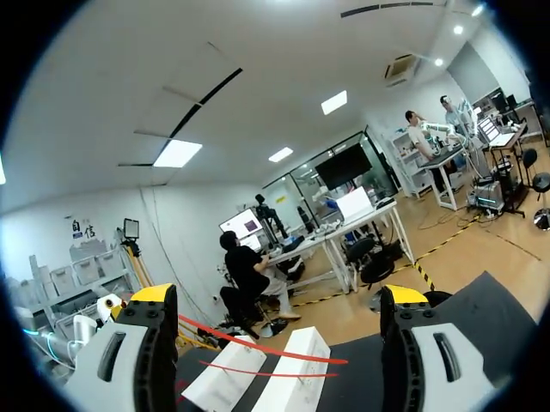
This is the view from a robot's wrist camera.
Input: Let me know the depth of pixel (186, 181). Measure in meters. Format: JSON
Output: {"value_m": 3.418}
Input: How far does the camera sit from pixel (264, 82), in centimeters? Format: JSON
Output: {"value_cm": 180.0}
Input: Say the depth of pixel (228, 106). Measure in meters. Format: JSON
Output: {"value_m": 1.943}
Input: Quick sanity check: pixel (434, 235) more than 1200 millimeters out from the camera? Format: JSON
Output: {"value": true}
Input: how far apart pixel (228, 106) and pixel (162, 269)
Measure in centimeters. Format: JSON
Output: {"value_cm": 240.6}
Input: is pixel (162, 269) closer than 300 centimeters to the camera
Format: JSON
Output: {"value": true}
